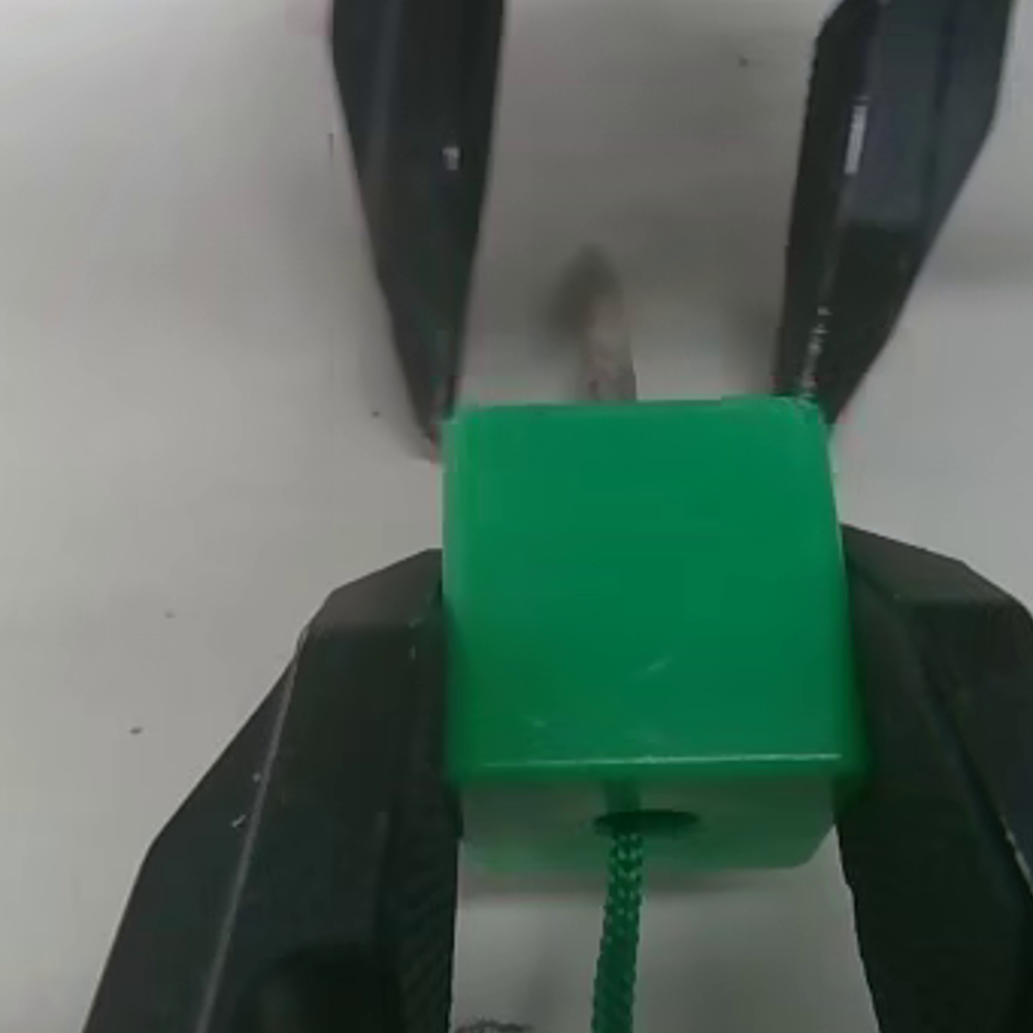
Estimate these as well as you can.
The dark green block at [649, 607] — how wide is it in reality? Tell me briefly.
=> Approximately 2.7 cm.
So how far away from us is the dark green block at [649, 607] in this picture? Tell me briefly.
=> That's 8.2 cm.
